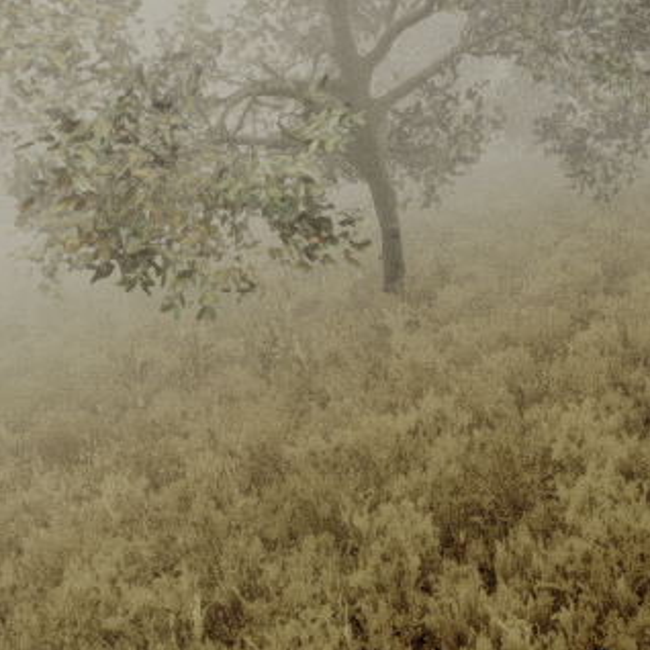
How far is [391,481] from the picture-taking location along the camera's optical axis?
17.2ft

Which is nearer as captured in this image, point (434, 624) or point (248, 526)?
point (434, 624)

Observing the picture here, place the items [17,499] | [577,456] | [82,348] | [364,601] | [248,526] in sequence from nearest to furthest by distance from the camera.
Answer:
[364,601] < [577,456] < [248,526] < [17,499] < [82,348]

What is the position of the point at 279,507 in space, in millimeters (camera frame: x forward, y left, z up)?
(5278, 271, -1271)

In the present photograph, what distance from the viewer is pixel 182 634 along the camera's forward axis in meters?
4.36

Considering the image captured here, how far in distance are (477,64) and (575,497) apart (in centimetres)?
2515

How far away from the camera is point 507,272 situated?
35.4 feet

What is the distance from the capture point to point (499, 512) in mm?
4664

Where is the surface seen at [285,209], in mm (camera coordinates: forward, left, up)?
(6348, 356, 1125)

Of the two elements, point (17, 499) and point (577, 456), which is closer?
point (577, 456)

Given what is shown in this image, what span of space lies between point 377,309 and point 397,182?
19.3ft

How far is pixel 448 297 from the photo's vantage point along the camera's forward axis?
922 cm

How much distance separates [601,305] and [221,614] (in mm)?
5692

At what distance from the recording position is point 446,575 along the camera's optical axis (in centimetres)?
432

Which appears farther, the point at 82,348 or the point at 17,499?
the point at 82,348

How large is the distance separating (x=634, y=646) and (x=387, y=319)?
584 cm

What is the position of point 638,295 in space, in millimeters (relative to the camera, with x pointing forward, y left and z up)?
(7802, -3967, 339)

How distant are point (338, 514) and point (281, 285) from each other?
780cm

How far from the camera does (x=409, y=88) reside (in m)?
10.1

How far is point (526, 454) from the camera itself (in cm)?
472

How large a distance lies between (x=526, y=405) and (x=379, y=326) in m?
3.70

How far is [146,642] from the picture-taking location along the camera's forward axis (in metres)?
4.67

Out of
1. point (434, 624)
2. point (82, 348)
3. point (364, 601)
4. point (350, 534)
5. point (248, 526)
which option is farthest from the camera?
point (82, 348)
